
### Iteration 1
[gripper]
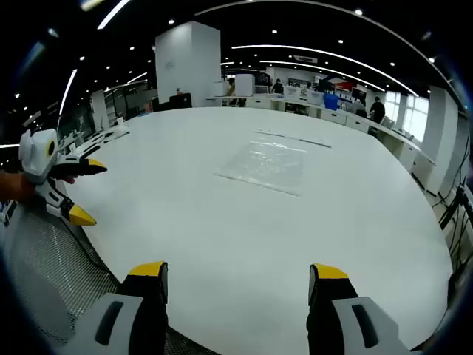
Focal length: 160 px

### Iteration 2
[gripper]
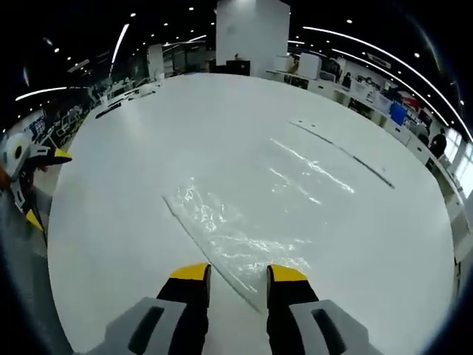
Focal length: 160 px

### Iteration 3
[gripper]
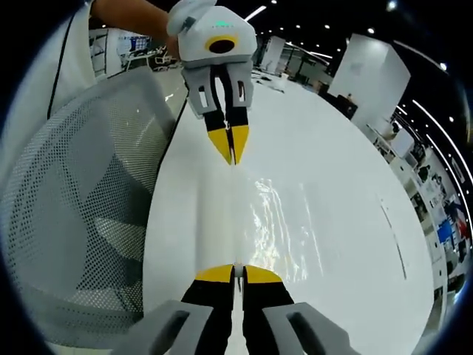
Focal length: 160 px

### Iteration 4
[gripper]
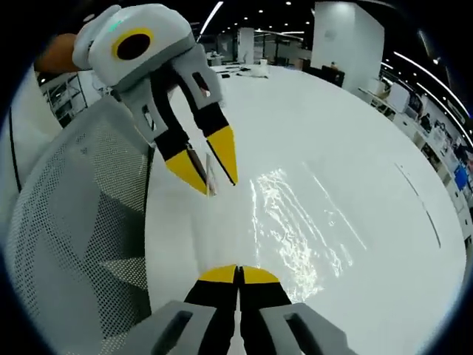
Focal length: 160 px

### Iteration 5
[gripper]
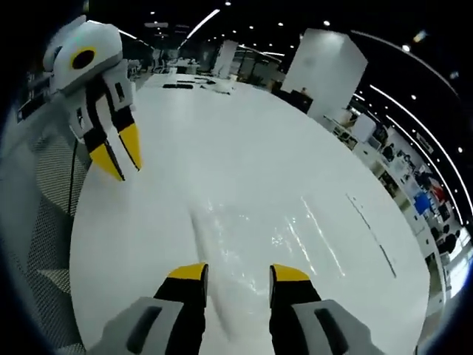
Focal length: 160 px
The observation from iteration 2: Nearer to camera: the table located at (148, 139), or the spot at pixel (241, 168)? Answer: the spot at pixel (241, 168)
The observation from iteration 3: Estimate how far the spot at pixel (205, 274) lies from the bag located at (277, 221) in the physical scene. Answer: Best guess: 15.5 cm.
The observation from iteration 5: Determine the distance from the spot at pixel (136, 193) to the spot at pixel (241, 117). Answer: About 43.5 cm.
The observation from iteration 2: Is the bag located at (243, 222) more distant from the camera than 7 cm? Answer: yes
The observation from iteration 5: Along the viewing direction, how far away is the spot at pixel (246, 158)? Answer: It's about 32.5 cm away.
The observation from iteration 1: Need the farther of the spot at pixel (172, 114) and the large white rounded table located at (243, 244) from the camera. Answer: That's the spot at pixel (172, 114).
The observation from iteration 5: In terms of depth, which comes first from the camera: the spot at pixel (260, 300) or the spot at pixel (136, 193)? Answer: The nearer one is the spot at pixel (260, 300).
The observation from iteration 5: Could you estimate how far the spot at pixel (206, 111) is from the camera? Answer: About 46.6 cm.
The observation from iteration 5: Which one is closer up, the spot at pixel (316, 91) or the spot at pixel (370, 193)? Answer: The spot at pixel (370, 193) is the nearer one.
